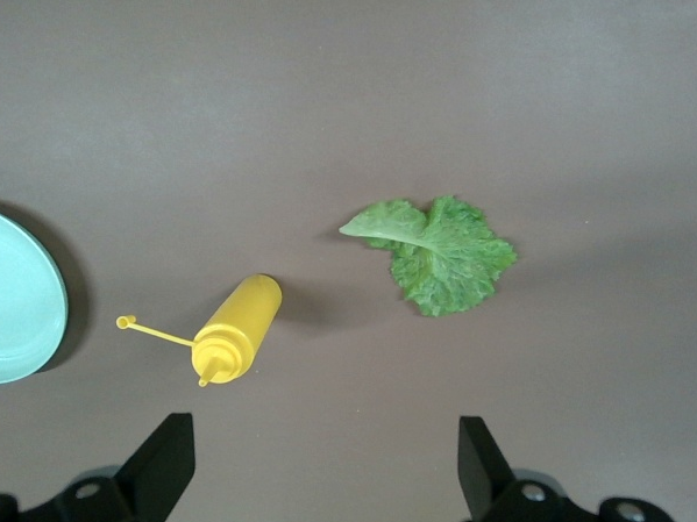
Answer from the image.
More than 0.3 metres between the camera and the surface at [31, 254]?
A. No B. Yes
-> B
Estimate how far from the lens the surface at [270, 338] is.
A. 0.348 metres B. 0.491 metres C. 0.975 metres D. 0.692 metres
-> B
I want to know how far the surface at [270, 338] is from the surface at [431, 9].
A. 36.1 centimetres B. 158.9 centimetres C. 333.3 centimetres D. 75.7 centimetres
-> A
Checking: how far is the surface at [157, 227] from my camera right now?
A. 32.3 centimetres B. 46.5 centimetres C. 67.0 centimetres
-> B
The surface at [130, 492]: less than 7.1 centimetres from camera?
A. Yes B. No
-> B
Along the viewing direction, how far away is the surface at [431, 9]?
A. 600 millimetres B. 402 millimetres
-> B
